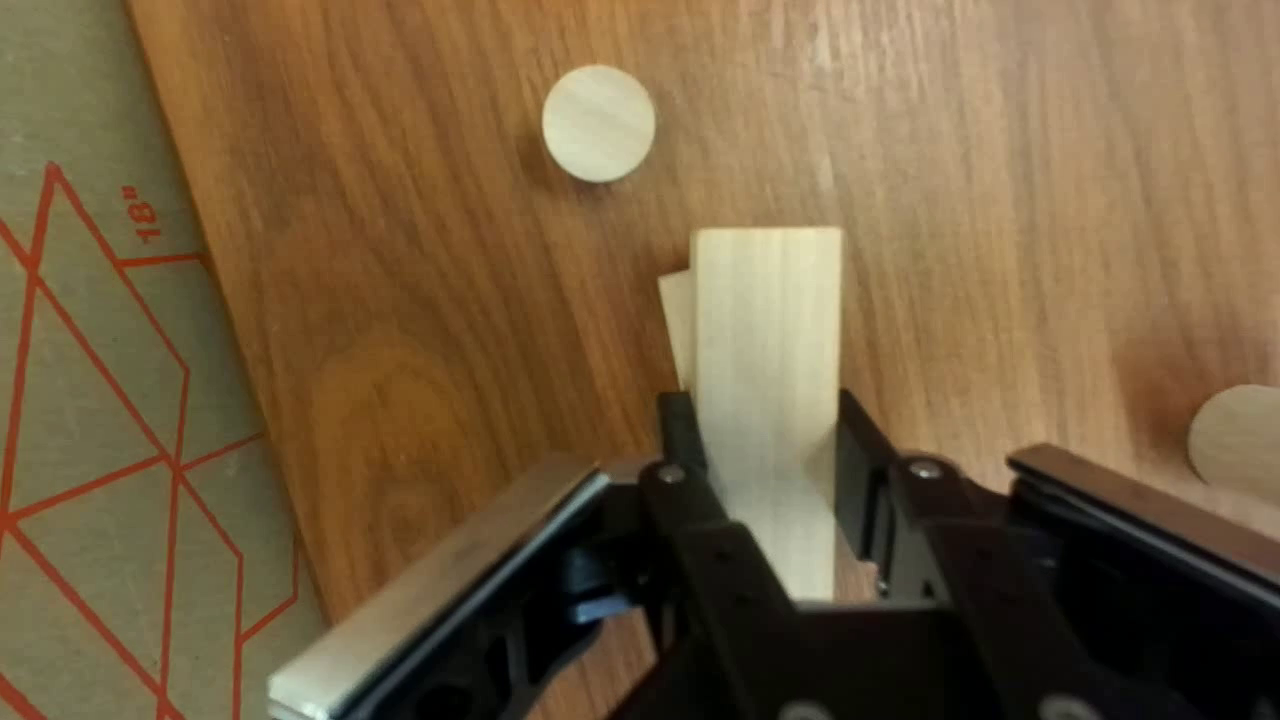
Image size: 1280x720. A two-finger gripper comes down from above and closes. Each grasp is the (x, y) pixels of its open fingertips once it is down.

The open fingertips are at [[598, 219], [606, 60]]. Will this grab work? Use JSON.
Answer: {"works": true}

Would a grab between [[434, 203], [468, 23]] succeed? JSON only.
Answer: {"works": false, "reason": "misses"}

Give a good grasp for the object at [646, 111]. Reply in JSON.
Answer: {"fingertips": [[508, 168], [698, 114]]}

